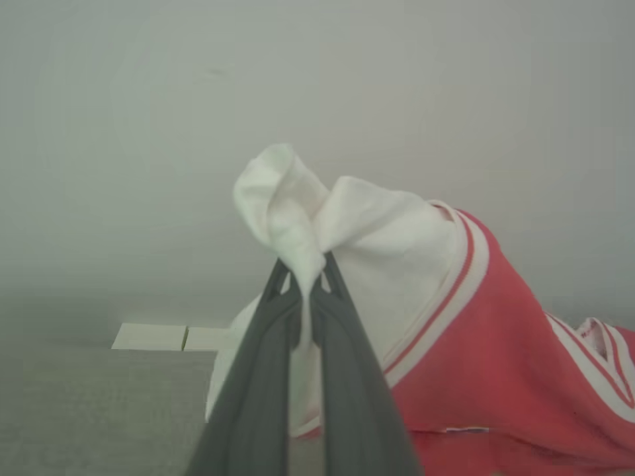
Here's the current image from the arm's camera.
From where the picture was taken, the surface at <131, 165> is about 30.9 cm away.
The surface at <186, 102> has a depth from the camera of 27.2 cm.
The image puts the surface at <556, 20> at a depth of 23.1 cm.
